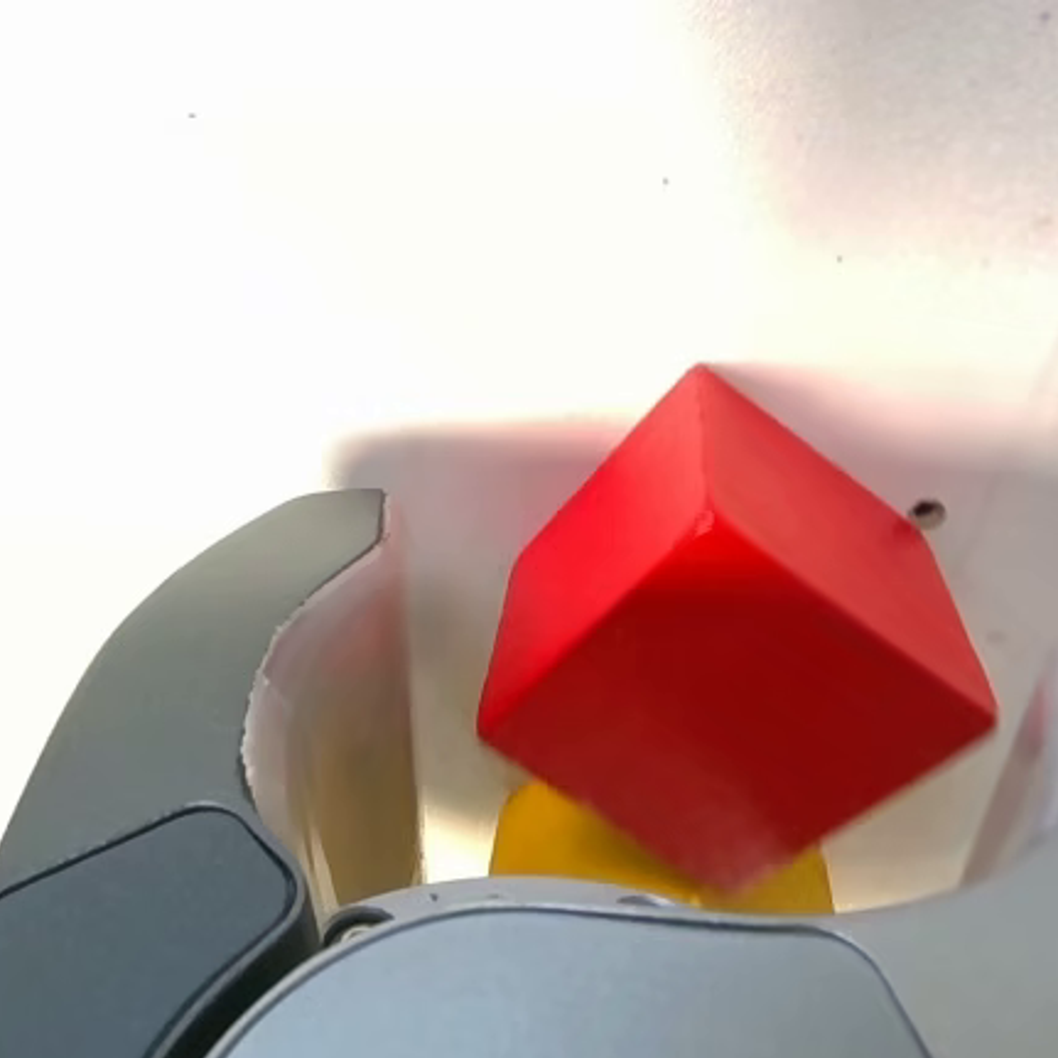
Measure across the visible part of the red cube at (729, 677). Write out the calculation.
Real size ≈ 5.2 cm
Opposite edges: (621, 828), (865, 490)
Size in pixels = √((865 - 621)² + (828 - 490)²) = 417 px
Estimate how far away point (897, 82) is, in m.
0.097
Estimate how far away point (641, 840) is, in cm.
11.7
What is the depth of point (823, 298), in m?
0.112
